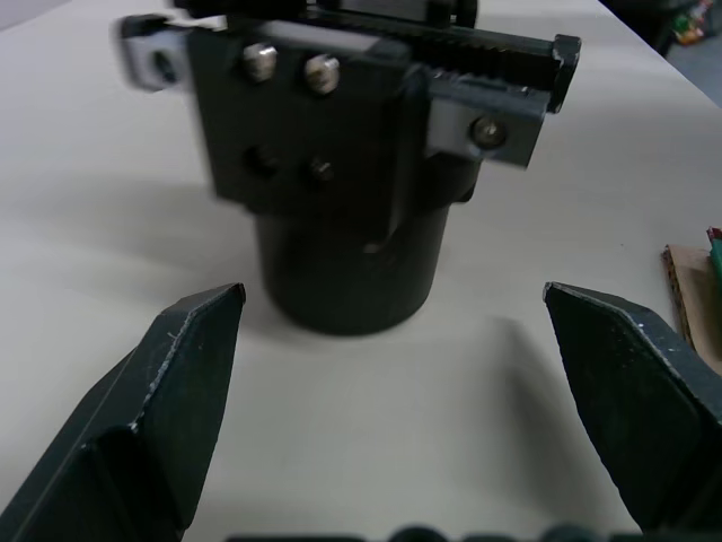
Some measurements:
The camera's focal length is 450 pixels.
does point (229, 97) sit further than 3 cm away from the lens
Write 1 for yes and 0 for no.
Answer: 1
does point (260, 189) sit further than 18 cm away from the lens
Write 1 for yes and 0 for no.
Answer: 0
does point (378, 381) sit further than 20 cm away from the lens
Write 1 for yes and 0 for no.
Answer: 0
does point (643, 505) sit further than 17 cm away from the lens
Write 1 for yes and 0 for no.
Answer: 0
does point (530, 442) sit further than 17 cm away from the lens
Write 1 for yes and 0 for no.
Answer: 0
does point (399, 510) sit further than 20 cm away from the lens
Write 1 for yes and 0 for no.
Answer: 0
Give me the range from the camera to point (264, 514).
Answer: About 7.7 cm.
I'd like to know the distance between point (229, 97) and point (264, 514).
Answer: About 7.0 cm.
